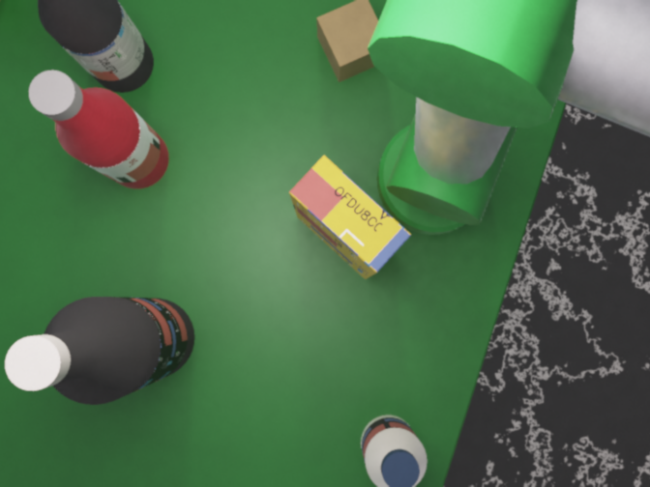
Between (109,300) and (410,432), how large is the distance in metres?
0.276

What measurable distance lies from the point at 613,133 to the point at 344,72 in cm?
98.6

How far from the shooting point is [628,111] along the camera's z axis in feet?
1.042

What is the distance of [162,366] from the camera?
60.7cm

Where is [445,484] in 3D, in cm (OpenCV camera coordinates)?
(23.5, 47.1, 147.3)

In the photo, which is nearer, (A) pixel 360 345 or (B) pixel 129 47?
(B) pixel 129 47

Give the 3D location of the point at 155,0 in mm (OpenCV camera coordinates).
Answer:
(-166, -239, 756)

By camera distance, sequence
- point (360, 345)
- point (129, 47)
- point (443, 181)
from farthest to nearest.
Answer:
point (360, 345)
point (129, 47)
point (443, 181)

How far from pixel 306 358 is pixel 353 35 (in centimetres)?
30.7

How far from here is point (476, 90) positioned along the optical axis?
12.33 inches

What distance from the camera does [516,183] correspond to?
2.433ft

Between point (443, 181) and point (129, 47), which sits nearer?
point (443, 181)

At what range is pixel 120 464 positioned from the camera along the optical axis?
0.721m

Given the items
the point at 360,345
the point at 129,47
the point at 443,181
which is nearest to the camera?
the point at 443,181

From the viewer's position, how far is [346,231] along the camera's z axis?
1.866ft

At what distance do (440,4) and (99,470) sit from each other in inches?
23.19

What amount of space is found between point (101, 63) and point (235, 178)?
0.161m

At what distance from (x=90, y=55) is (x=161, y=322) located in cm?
22.9

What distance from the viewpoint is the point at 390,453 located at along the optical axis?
60.4 cm

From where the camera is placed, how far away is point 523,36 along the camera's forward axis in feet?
0.916

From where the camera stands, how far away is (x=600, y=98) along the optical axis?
315mm

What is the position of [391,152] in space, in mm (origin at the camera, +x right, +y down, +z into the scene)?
(62, -85, 709)
